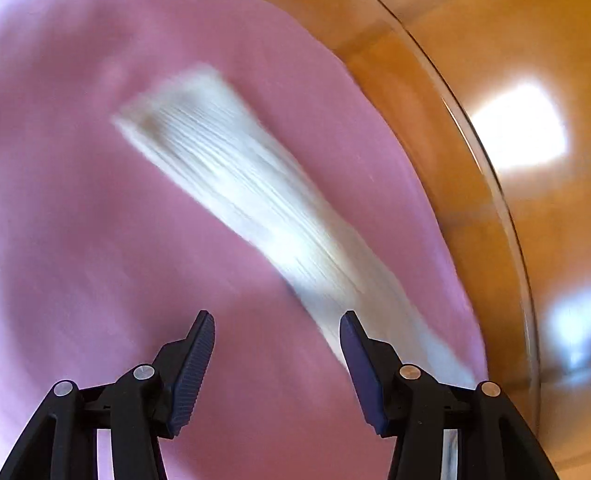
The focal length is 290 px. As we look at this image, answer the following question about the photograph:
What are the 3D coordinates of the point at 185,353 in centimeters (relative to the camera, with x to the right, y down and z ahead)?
(-3.5, 3.7, 8.4)

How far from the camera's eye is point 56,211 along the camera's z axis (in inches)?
3.34

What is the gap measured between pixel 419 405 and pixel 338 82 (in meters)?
0.380

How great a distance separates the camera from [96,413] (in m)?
0.055

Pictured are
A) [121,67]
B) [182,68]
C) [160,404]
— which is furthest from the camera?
[182,68]

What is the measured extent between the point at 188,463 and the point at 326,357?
0.346 feet

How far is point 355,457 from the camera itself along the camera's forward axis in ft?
0.507

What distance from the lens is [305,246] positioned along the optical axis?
0.583ft

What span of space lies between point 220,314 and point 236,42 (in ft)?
0.733

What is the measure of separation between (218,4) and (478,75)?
1.306 ft

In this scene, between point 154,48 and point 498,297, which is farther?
point 498,297

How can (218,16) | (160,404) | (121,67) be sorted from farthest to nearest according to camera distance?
(218,16) → (121,67) → (160,404)

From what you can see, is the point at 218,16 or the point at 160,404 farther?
the point at 218,16

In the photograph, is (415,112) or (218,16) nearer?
(218,16)

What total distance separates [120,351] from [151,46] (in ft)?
0.589

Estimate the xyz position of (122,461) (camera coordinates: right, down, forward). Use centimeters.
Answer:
(-3.6, 4.7, 3.9)

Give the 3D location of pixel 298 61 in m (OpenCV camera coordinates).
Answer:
(0.007, -0.201, 0.279)

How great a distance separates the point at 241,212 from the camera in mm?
155

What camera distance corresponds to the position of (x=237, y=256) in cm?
14.6

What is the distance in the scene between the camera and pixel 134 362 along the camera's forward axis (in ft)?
0.300

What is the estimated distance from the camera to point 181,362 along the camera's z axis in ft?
0.260

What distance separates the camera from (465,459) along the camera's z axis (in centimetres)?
5.0

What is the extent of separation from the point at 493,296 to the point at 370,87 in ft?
1.433
